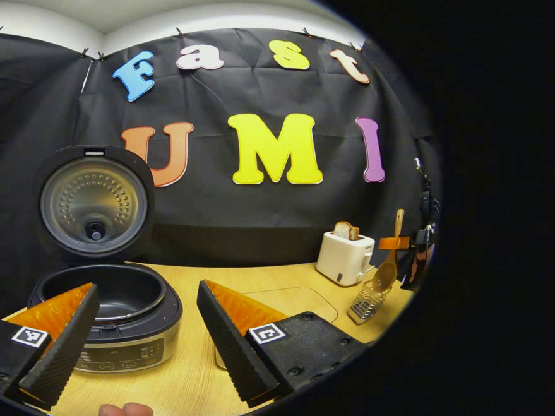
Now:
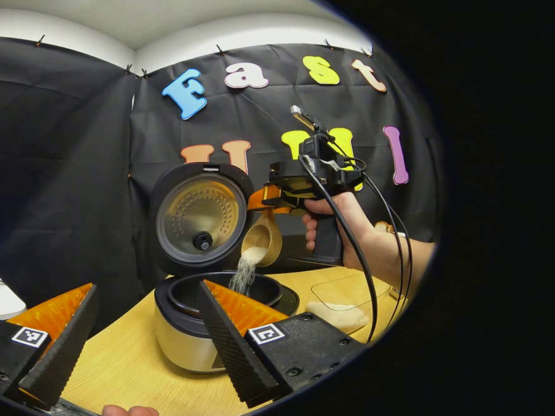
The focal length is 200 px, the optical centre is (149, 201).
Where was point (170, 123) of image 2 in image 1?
[116, 105]
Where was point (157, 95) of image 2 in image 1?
[108, 78]
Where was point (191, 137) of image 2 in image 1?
[134, 120]
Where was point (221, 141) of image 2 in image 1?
[163, 123]
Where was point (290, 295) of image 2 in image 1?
[172, 305]
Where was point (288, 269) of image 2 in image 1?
[226, 263]
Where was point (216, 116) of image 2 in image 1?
[162, 98]
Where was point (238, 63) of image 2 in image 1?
[195, 45]
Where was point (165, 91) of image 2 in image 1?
[116, 73]
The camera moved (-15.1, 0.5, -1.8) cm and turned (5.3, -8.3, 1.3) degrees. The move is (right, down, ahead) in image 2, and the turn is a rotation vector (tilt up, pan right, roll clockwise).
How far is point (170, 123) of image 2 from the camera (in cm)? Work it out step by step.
Same point in image 1: (116, 105)
Lens distortion: too large to triangulate
Depth by eye ~ 95.3 cm
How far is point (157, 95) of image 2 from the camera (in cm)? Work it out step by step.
Same point in image 1: (108, 78)
Lens distortion: too large to triangulate
Depth by eye ~ 100.2 cm
